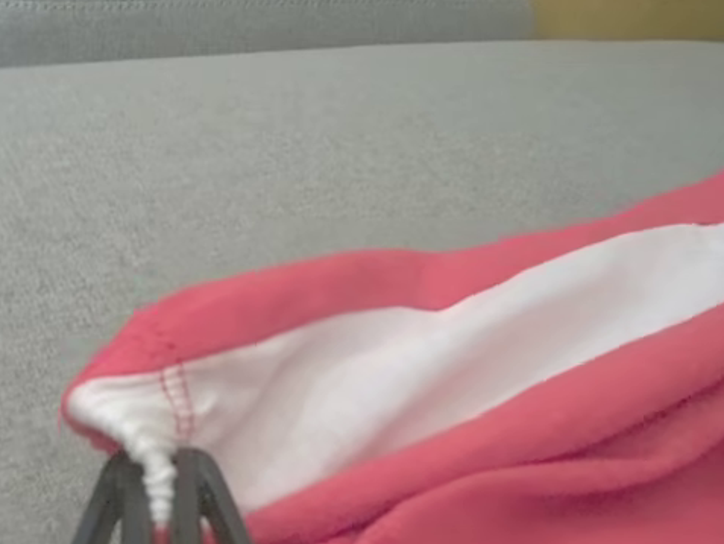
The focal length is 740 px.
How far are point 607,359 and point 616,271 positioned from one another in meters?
0.03

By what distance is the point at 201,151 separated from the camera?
0.916ft

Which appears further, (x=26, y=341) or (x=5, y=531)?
(x=26, y=341)

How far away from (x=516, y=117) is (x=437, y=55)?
0.08 m

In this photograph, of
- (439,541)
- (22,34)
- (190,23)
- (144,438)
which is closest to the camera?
(144,438)

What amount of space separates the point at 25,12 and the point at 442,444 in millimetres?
468

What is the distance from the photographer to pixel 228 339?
0.12 metres

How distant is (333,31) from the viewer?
62.5 centimetres

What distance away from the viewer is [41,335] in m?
0.18

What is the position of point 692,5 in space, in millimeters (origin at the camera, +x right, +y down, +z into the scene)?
(275, -223, 772)

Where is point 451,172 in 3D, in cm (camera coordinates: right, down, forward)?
(3.2, -3.6, 31.0)

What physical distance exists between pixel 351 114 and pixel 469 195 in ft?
0.23

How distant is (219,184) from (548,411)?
0.502 feet

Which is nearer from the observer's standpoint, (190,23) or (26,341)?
(26,341)

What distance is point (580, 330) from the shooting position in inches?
6.75

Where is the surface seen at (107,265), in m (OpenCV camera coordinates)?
(-0.073, -0.003, 0.210)

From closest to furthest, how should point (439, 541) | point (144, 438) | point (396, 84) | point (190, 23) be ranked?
point (144, 438)
point (439, 541)
point (396, 84)
point (190, 23)

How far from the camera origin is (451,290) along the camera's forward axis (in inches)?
6.32

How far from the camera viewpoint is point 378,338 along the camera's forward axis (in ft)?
0.47

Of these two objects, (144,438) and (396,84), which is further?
(396,84)

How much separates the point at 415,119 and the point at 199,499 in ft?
0.90

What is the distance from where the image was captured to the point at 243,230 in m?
0.24

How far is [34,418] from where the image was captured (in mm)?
160
